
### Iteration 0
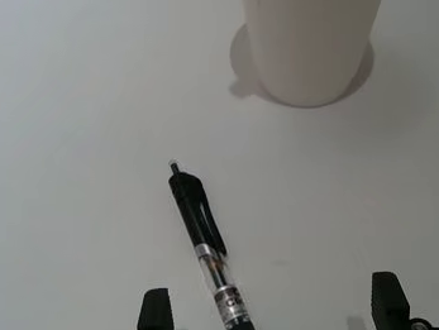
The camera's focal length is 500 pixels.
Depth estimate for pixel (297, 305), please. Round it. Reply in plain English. It's roughly 10 inches from the lens.

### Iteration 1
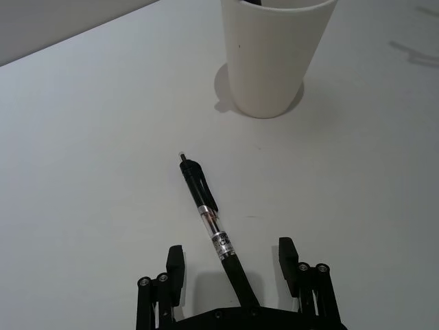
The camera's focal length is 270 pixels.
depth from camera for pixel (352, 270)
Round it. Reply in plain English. 8 inches or so.
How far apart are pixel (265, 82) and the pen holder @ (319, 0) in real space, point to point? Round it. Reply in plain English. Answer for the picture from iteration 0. It's about 4 inches.

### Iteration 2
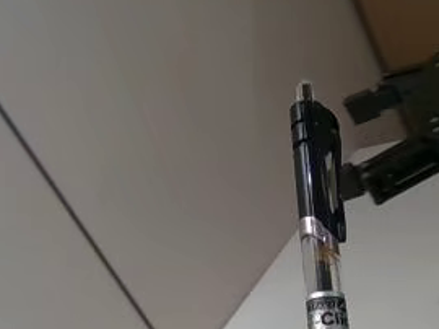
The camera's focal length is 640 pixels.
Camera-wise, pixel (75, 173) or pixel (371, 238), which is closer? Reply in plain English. Pixel (75, 173) sits closer.
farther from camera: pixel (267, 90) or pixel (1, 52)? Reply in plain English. It would be pixel (267, 90).
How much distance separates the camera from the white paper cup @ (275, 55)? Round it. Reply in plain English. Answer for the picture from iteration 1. 7 inches.
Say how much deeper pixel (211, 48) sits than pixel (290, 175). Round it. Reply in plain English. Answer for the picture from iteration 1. Approximately 3 inches.
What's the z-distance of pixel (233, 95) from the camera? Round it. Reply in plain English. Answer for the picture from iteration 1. Looks like 10 inches.
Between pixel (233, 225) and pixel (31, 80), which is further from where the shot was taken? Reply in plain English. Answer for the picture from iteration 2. I'd go with pixel (233, 225).
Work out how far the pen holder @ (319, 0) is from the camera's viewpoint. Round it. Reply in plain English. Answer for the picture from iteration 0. The depth is 9 inches.
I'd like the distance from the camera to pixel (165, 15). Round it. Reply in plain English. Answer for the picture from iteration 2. I'd say 26 inches.
